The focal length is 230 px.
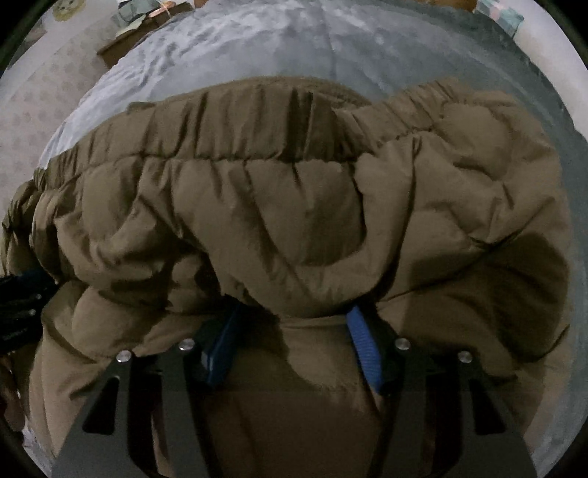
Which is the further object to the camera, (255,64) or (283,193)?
(255,64)

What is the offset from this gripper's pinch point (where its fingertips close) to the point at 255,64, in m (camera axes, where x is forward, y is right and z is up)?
(0.134, -0.061, 0.306)

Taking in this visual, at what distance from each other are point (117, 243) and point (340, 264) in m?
0.095

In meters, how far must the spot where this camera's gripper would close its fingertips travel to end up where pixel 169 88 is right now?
0.384

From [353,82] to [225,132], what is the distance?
24.1 centimetres

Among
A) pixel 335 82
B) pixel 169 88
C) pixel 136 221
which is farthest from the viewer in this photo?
pixel 169 88

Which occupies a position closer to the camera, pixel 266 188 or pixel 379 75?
pixel 266 188

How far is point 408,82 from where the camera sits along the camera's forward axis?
229mm

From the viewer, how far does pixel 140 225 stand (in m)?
0.075

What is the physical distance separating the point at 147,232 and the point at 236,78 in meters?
0.285

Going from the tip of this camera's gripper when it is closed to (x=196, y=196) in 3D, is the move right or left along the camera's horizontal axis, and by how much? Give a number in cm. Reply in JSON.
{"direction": "left", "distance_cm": 3.7}

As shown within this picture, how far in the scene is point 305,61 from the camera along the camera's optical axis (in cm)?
25.7

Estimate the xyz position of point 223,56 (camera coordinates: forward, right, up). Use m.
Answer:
(0.293, -0.129, 0.336)

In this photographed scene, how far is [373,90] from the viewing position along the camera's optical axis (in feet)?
0.726

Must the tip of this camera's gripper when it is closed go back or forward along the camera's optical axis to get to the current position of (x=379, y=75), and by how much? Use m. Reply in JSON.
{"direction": "forward", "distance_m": 0.107}

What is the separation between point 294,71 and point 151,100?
236 millimetres

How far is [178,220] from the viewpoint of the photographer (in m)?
0.079

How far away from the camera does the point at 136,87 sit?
299 mm

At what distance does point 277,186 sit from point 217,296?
0.056 m

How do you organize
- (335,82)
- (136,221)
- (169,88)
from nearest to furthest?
(136,221), (335,82), (169,88)

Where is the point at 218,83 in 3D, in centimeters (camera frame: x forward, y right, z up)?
(25.0, -10.6, 22.4)

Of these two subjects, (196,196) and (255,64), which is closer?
(196,196)

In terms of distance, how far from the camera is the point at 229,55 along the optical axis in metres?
0.291

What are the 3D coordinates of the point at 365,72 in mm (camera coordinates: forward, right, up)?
(239, 99, 235)

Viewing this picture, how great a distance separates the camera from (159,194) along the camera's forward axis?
76mm

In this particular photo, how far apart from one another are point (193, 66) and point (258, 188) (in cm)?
40.6

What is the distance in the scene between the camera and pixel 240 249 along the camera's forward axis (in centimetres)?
8.0
